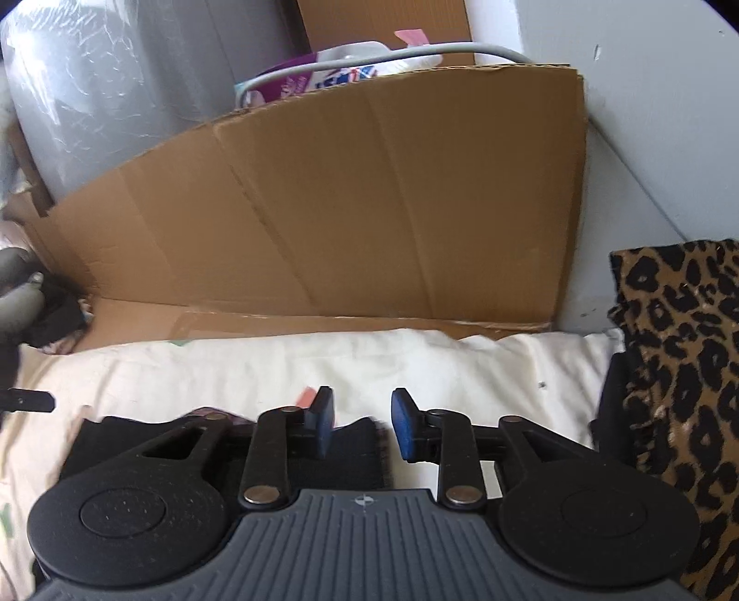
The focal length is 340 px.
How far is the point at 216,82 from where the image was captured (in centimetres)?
31.6

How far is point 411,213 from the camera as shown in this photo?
218 millimetres

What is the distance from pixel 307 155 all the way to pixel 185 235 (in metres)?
0.20

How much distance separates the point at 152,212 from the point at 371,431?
1.062ft

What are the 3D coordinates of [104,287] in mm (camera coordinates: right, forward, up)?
(-491, 507, 47)

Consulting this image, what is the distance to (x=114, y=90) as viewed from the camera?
0.863 ft

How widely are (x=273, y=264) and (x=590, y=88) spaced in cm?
29.1

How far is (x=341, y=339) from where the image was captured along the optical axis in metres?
0.29

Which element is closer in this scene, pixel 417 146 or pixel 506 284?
pixel 417 146

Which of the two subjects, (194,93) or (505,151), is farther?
(194,93)

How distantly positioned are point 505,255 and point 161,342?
0.37m

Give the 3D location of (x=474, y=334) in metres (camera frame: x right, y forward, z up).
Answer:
(0.089, 0.276, -0.018)

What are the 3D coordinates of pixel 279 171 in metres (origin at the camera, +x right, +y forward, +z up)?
(-0.059, 0.215, 0.096)

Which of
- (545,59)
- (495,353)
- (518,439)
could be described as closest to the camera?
(518,439)

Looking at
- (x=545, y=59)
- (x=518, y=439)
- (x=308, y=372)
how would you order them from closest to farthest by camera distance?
(x=518, y=439) < (x=545, y=59) < (x=308, y=372)

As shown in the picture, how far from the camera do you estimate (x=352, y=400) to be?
0.25 m

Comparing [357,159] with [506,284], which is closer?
[357,159]

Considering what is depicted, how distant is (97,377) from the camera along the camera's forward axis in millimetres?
332

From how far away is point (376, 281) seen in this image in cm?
28.5

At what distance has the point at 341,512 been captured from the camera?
52 millimetres

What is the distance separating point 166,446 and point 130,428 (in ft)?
0.73

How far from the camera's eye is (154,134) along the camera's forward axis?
0.999 ft

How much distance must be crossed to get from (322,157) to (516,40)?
144 mm
